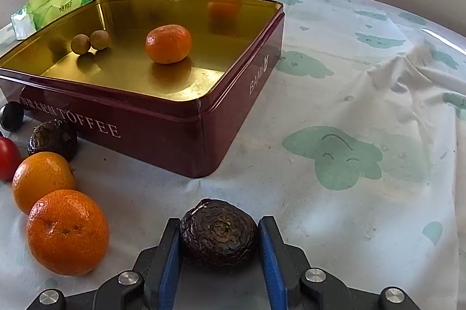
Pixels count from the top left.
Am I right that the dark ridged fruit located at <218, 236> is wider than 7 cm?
No

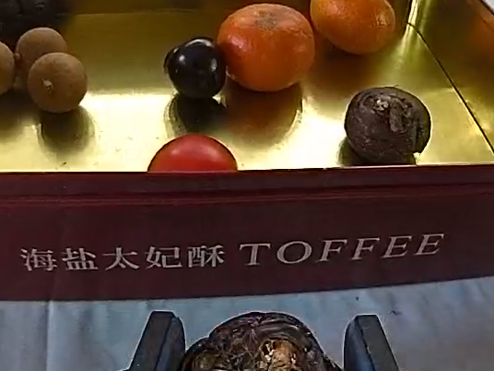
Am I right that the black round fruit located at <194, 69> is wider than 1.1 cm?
Yes

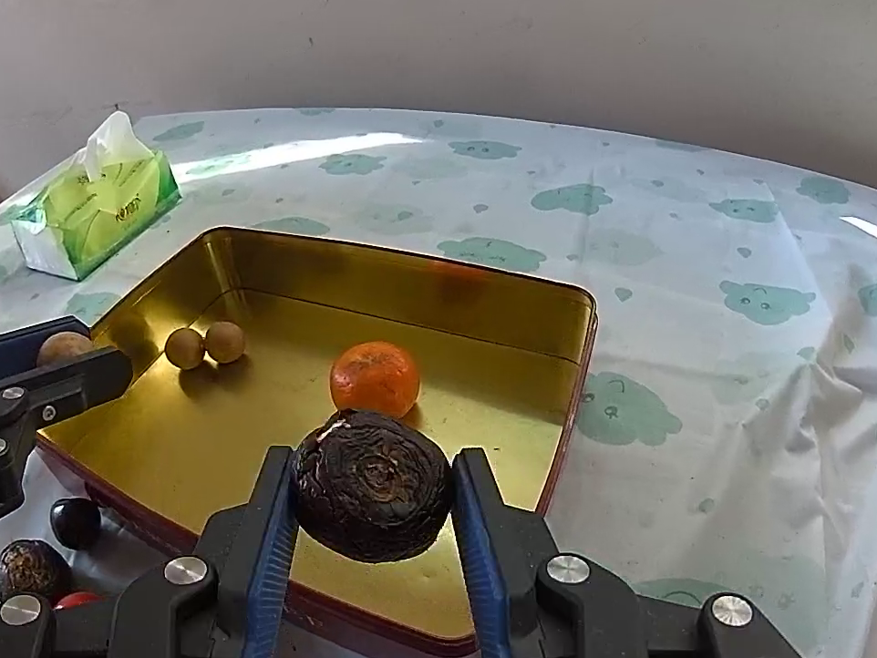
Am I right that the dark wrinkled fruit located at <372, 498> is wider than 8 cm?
No

